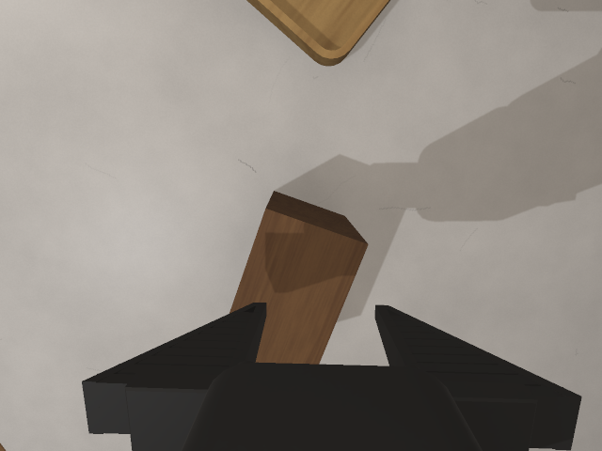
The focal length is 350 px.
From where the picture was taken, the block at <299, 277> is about 147 mm away.
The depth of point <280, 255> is 145 mm.
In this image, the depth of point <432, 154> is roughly 203 mm.
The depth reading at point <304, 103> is 195 mm.
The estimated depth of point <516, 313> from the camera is 225 mm.
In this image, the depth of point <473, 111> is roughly 198 mm.
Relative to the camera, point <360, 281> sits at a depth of 218 mm.
